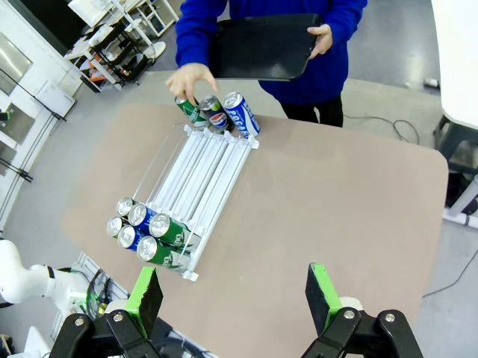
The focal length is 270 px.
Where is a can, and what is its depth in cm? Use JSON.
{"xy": [236, 106], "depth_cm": 61.5}
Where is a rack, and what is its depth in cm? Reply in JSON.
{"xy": [187, 184], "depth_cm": 72.5}
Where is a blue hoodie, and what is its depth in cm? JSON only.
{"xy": [321, 83], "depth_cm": 87.1}
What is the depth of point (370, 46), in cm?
181.5
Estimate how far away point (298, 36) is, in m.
0.586
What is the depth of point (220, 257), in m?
0.606
